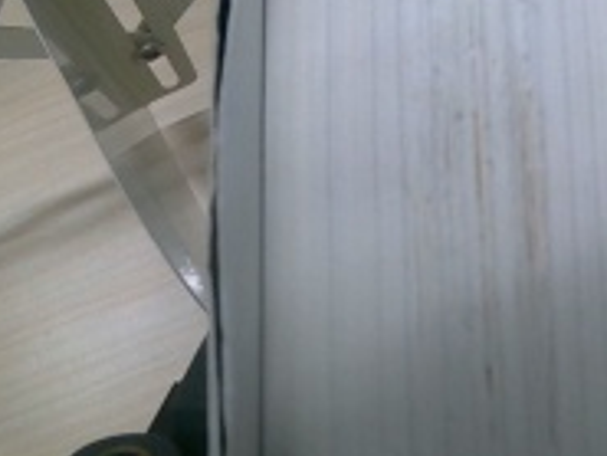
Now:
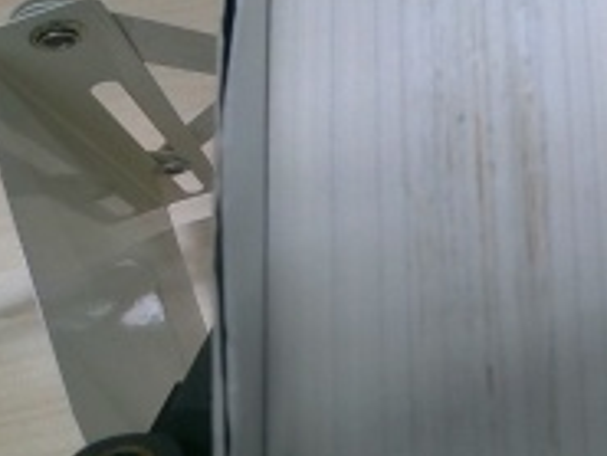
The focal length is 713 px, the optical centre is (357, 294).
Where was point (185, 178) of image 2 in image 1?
[160, 66]
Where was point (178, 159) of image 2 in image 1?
[154, 40]
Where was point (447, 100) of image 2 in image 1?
moved
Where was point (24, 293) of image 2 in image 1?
[26, 214]
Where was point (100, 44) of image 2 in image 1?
out of view
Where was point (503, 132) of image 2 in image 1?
moved
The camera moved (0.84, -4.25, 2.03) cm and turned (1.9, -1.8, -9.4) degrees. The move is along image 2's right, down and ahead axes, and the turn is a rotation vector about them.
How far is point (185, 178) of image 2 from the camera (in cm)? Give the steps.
In image 1: (160, 66)
Lens distortion: small
Without the rotation = (160, 66) rotated by (-1.9, 1.8, 9.4) degrees = (223, 67)
Parallax in y = 67 - 178 = -111 px
Pixels from centre = 67 - 294 = -227 px
Depth = (focal length × move down - pixels from centre × move ahead) / parallax = (713 × (-4.25) - (-227) × 2.03) / (-111) = (-3030.25 - (-460.81)) / (-111) = -2569.44 / (-111) = 23.1 cm
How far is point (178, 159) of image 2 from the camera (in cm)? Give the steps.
In image 1: (154, 40)
Lens distortion: small
Without the rotation = (154, 40) rotated by (-1.9, 1.8, 9.4) degrees = (221, 41)
Parallax in y = 41 - 159 = -118 px
Pixels from centre = 41 - 294 = -253 px
Depth = (focal length × move down - pixels from centre × move ahead) / parallax = (713 × (-4.25) - (-253) × 2.03) / (-118) = (-3030.25 - (-513.59)) / (-118) = -2516.66 / (-118) = 21.3 cm
